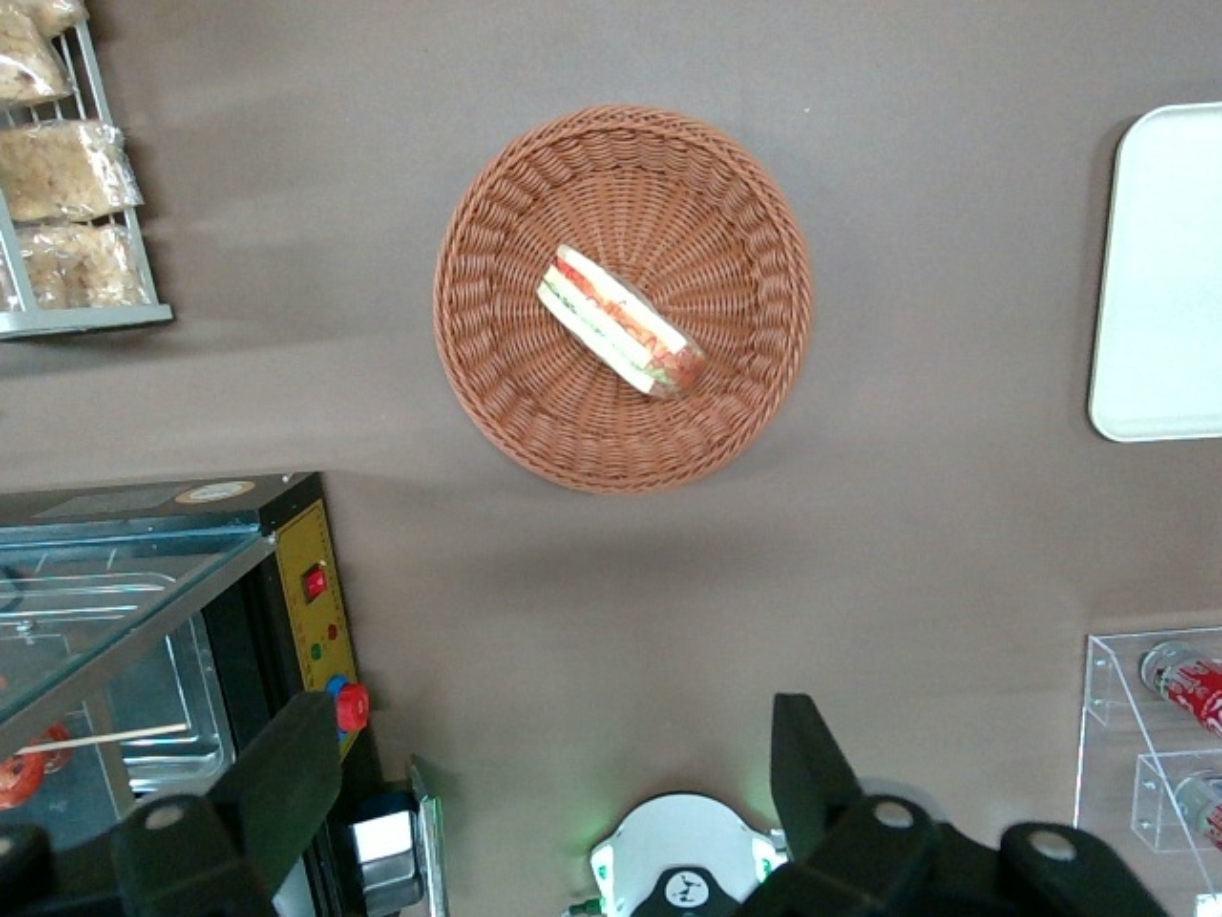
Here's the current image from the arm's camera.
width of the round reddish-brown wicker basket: 11 inches
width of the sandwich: 2 inches
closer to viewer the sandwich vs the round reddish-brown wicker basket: The sandwich
